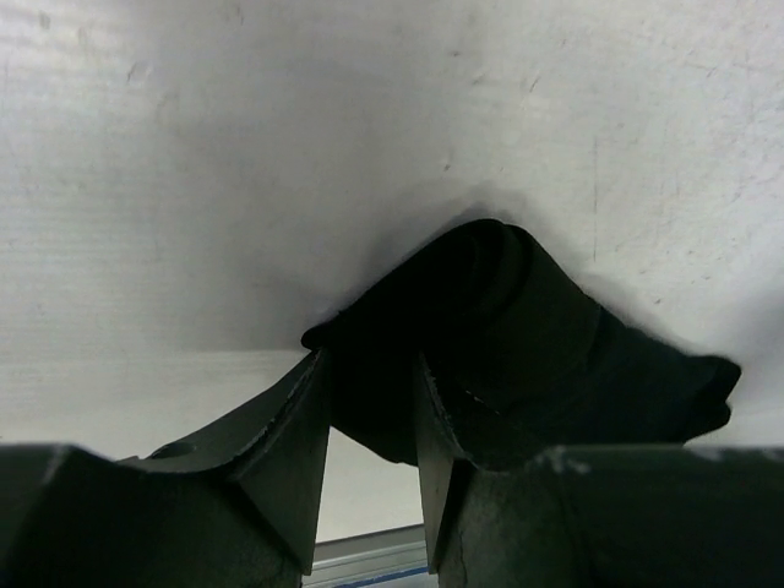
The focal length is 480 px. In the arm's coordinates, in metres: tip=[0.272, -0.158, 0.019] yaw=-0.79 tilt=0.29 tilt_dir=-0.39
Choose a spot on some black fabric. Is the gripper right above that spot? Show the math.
Black fabric: pixel (534, 366)
Spot straight below the gripper: (373, 354)
Offset right in the picture ≈ 0.057 m
Offset up in the picture ≈ -0.019 m
Picture right, in the arm's axes = (cos(yaw), sin(yaw)) = (cos(-0.79), sin(-0.79)) = (0.704, -0.710)
Picture up, in the arm's axes = (-sin(yaw), cos(yaw)) = (0.710, 0.704)
Move = offset right * picture right + offset up * picture up = 0.057 * (0.704, -0.710) + (-0.019) * (0.710, 0.704) = (0.027, -0.054) m
Target = tip + move = (0.272, -0.158) + (0.027, -0.054) = (0.299, -0.212) m
Length of the move = sqrt(0.027^2 + (-0.054)^2) = 0.060 m
Lined up (within 0.02 m)? 0.060 >= 0.02, so no
